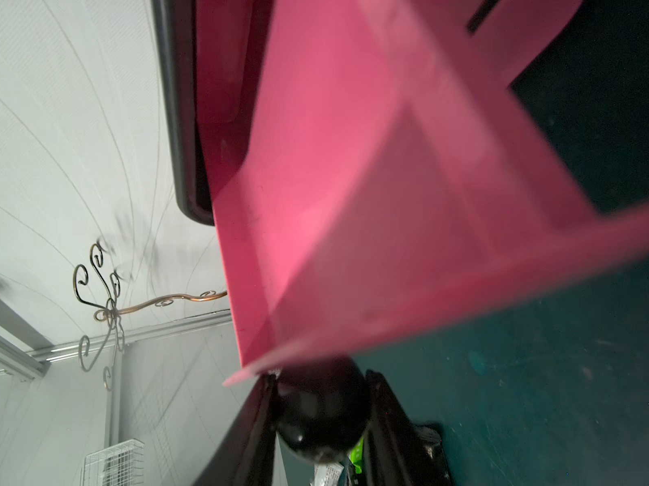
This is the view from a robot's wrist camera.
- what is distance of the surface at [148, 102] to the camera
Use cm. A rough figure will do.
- About 37 centimeters.
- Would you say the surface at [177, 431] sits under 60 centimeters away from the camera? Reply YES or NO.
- NO.
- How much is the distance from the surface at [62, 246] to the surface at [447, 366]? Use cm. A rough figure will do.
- About 64 centimeters.
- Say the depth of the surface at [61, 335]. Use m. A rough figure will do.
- About 0.67 meters.
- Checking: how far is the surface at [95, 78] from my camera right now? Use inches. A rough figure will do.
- About 13 inches.
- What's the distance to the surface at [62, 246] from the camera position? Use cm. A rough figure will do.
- About 48 centimeters.
